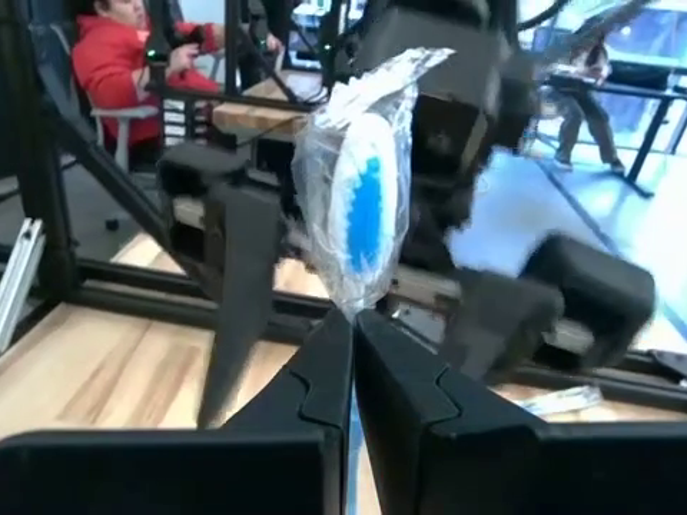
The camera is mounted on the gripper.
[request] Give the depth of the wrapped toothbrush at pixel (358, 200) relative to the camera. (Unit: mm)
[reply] 102 millimetres
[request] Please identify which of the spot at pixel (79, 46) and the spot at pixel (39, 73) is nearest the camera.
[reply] the spot at pixel (39, 73)
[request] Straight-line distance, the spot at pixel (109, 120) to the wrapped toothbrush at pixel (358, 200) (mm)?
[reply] 1931 millimetres
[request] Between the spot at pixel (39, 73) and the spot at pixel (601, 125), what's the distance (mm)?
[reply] 4294 millimetres
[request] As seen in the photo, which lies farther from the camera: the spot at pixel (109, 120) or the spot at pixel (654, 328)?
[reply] the spot at pixel (109, 120)
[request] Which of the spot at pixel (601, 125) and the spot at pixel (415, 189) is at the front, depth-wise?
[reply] the spot at pixel (415, 189)
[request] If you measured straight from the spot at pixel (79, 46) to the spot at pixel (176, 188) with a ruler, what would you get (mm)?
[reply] 1997 millimetres
